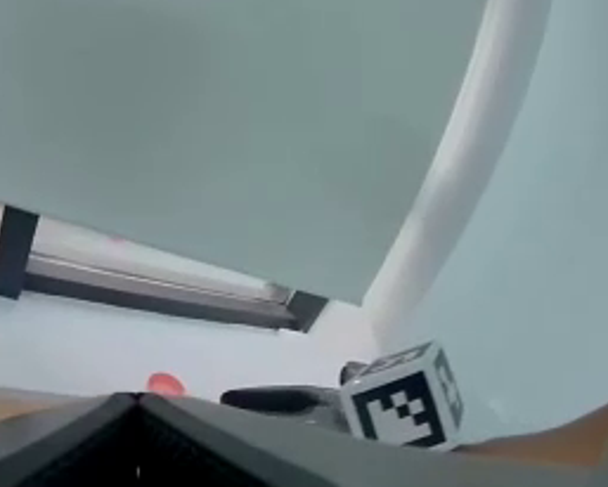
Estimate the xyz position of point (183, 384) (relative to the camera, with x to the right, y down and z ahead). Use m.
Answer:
(-0.246, 0.322, 0.748)

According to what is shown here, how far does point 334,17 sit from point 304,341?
3.090 feet

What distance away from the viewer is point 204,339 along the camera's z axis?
0.928 metres

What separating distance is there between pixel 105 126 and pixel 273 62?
35.1cm

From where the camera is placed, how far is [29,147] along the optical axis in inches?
18.85

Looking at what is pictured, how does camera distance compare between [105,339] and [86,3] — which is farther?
[105,339]

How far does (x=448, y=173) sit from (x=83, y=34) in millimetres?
920

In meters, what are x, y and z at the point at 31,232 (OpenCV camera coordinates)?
(-0.531, -0.014, 0.568)

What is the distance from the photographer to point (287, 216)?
2.724 feet

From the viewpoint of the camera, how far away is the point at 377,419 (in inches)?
9.70

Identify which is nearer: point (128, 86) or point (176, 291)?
point (128, 86)

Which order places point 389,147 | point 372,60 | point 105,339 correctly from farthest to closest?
point 389,147 > point 372,60 > point 105,339

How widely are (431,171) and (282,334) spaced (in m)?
0.655

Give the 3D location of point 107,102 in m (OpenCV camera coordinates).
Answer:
(-0.324, -0.252, 0.526)

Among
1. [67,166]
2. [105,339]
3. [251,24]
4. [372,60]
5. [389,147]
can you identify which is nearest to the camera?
[67,166]

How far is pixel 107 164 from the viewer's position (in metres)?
0.574

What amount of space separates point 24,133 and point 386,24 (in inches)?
31.40

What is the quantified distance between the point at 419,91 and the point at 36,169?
885 millimetres

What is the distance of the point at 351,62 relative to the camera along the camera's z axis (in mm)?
762

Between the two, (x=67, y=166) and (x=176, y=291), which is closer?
(x=67, y=166)

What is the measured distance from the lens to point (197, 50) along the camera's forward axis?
22.65 inches

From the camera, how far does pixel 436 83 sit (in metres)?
0.911

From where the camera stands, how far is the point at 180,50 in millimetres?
559
